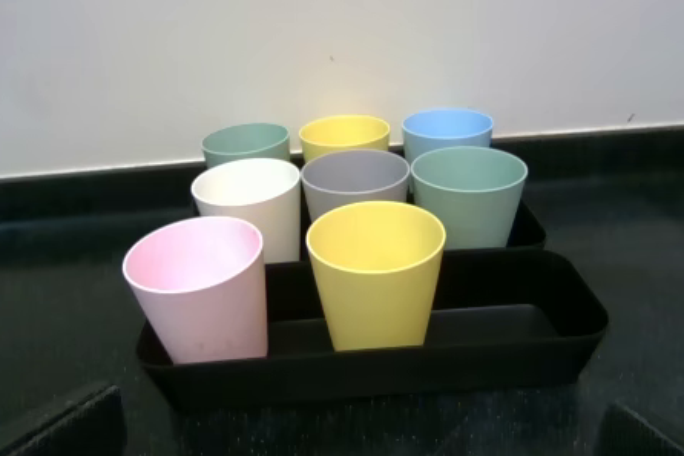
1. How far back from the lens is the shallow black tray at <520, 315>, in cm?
34.7 centimeters
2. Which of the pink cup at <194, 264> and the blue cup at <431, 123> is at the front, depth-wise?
The pink cup
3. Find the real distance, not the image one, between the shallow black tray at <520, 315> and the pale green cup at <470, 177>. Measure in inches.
4.8 inches
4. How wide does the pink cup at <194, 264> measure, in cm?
6.9 centimeters
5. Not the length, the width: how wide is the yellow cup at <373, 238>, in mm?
66 millimeters
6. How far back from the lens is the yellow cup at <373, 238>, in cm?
31.7 centimeters
